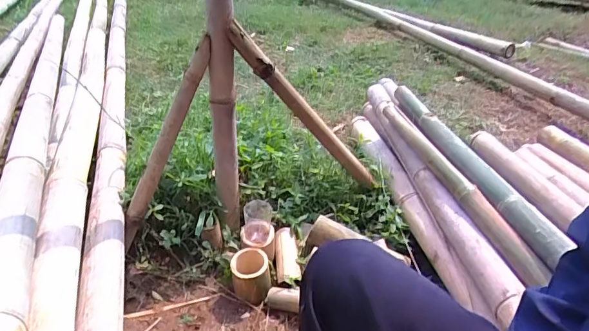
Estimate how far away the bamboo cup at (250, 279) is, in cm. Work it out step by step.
Endpoints: (252, 247), (252, 304)
Real size ~ 12.6 cm
Size in the image = 304 - 247 = 57 px
Focal length ~ 410 px
Depth = focal length * real size / size in the image = 410 * 12.6 / 57 = 90.6 cm
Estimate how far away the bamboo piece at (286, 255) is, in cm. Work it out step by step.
Endpoints: (283, 227), (289, 279)
Real size ~ 12.5 cm
Size in the image = sqrt((289 - 283)**2 + (279 - 227)**2) = 52 px
Depth = focal length * real size / size in the image = 410 * 12.5 / 52 = 98.6 cm
